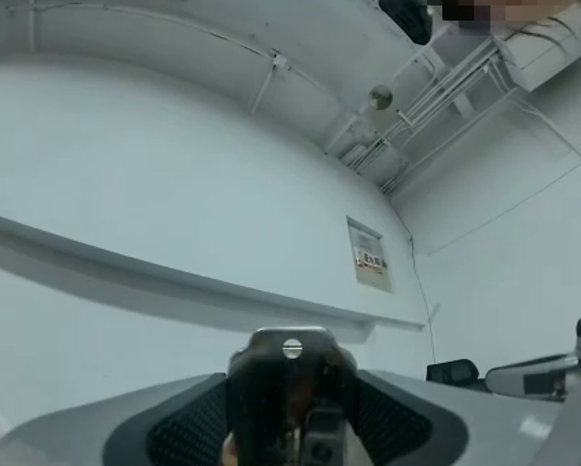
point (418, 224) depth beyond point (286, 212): 73.3 centimeters
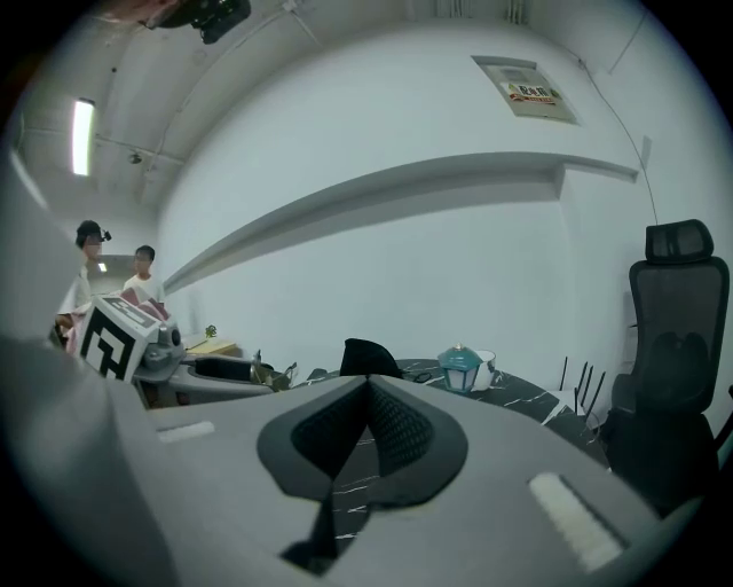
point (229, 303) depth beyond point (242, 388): 100.9 centimeters
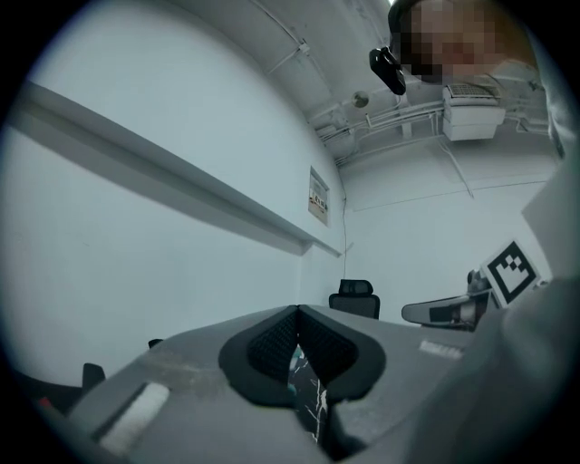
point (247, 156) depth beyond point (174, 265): 19.2 centimeters
